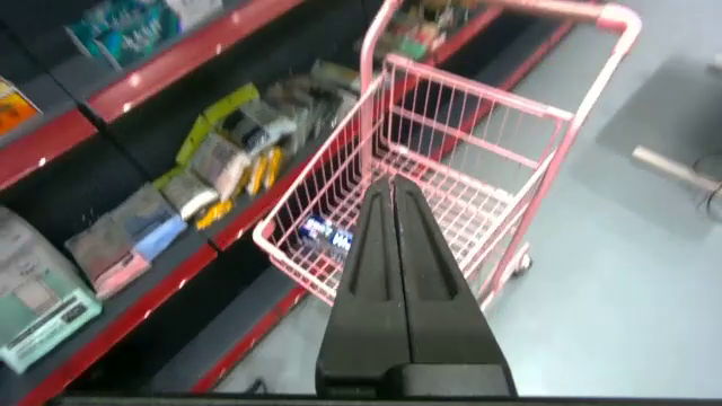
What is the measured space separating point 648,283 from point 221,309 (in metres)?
1.38

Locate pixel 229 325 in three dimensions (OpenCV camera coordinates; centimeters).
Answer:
(-40.6, 39.7, 120.6)

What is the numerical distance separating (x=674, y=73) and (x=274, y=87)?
5.778 ft

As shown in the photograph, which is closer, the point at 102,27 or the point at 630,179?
the point at 102,27

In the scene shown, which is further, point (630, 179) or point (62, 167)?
point (630, 179)

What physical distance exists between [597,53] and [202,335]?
6.988 feet

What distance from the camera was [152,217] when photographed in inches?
36.24

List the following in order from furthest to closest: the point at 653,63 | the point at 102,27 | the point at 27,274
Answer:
the point at 653,63, the point at 27,274, the point at 102,27

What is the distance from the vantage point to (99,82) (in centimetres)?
59.9

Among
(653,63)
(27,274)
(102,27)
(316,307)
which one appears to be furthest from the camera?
(653,63)

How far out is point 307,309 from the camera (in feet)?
4.26

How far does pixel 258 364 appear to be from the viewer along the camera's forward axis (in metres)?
1.23

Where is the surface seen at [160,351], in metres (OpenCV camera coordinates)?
(-0.606, 0.464, 1.162)

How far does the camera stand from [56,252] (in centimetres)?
84.3

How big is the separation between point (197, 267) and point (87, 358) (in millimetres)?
289

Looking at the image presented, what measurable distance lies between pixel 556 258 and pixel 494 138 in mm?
582

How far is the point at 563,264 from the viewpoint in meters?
1.22

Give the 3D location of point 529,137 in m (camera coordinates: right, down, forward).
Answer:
(0.759, -0.288, 1.595)

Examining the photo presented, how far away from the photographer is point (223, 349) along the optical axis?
1.17 m

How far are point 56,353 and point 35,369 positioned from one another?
0.04 m

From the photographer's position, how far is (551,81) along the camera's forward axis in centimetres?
173.2

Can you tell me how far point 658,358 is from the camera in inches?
41.29

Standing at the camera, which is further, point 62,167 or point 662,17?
point 662,17
